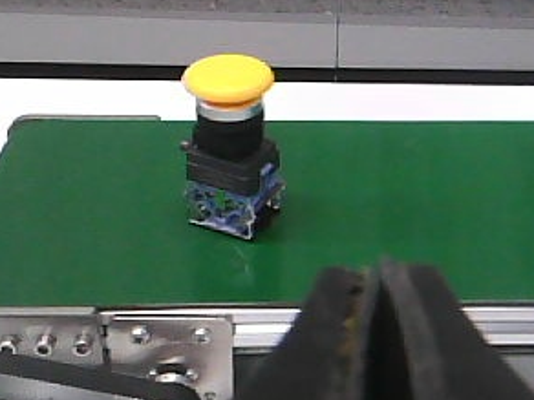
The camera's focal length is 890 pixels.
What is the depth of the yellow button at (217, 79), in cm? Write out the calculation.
Actual size ≈ 3.7 cm
Endpoints: (183, 79), (273, 79)
Size in pixels = 273 − 183 = 90 px
Distance from the camera = focal length × actual size ÷ size in pixels = 890 × 3.7 ÷ 90 = 36.6 cm
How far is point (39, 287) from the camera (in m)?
0.365
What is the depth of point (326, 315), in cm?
10.2
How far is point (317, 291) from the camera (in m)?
0.108
